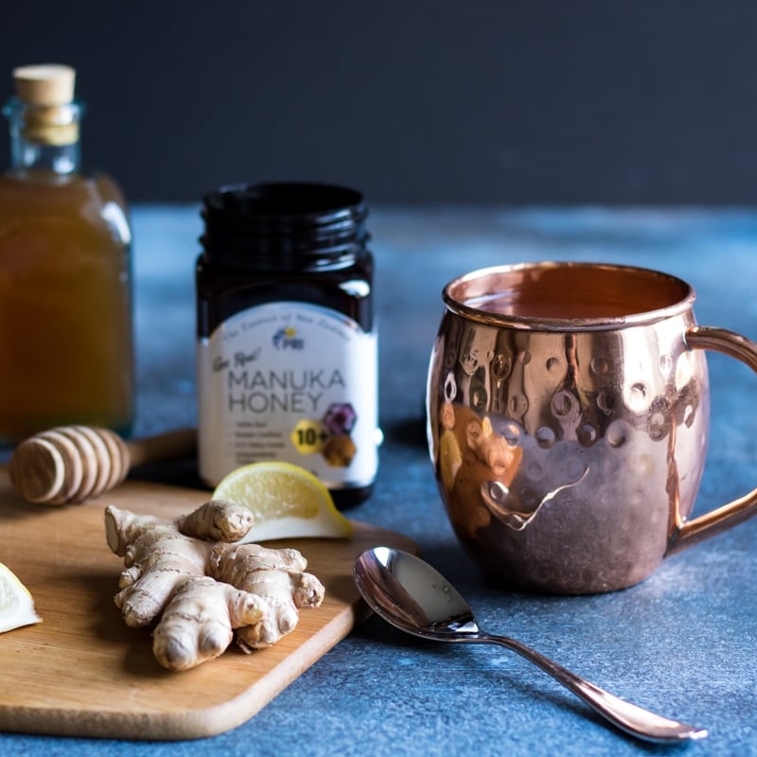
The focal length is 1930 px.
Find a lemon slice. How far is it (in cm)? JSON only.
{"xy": [283, 501], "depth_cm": 72.2}
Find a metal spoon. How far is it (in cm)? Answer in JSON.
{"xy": [455, 621], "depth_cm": 65.6}
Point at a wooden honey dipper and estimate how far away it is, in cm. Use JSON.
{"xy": [87, 462], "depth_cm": 75.7}
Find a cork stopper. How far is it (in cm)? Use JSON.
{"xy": [48, 103], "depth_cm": 80.7}
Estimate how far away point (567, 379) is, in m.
0.65
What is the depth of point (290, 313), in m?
0.75
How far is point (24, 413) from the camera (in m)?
0.83
